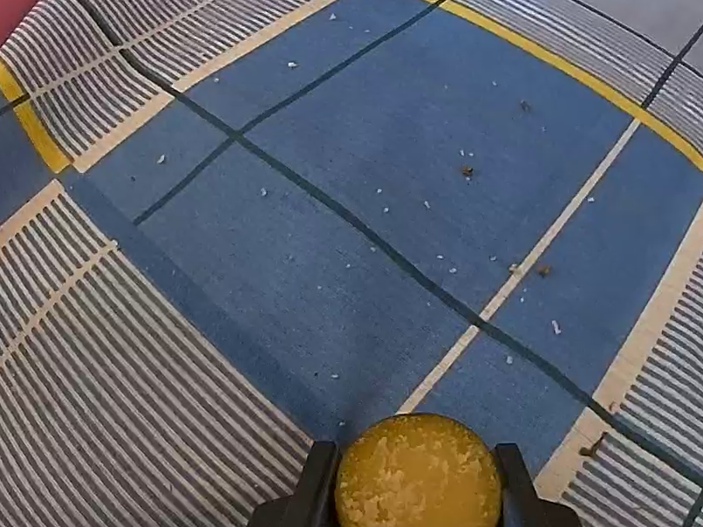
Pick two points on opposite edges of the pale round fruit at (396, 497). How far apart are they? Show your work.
Physical span: about 3.4 cm
Endpoints: (338, 519), (494, 462)
Span in pixels = sqrt((494 - 338)^2 + (519 - 462)^2) = 166 px
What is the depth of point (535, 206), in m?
0.16
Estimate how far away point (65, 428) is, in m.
0.12
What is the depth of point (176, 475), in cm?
11.6
